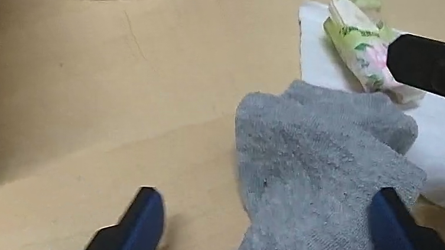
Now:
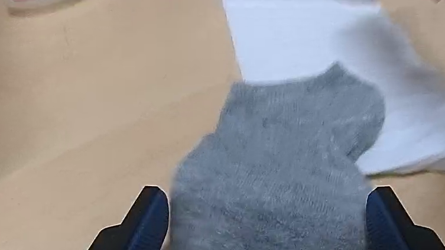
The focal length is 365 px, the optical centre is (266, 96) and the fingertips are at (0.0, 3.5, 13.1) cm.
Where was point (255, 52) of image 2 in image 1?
[319, 72]
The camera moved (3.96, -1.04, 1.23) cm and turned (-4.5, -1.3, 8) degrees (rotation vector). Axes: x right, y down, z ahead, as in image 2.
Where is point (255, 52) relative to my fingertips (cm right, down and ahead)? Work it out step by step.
In image 1: (319, 72)
Lens distortion: small
Without the rotation = (319, 72) rotated by (4.5, 1.3, -8) degrees = (322, 35)
Parallax in x = 322 − 255 = 67 px
Pixels from centre = 322 − 266 = 56 px
Depth = (focal length × move right − pixels from centre × move ahead) / parallax = (365 × 3.96 − 56 × 1.23) / 67 = (1445.4 − 68.88) / 67 = 1376.52 / 67 = 20.5 cm
Right of the camera = (x − centre x) × depth / focal length = (255 − 266) × 20.5 / 365 = -0.6 cm
Down from the camera = (y − centre y) × depth / focal length = (52 − 96) × 20.5 / 365 = -2.5 cm
Offset = (right, down, depth) − fingertips = (-0.6, -2.5, 20.5) − (0.0, 3.5, 13.1) = (-0.6, -6.0, 7.4) cm
Between the fingers? no
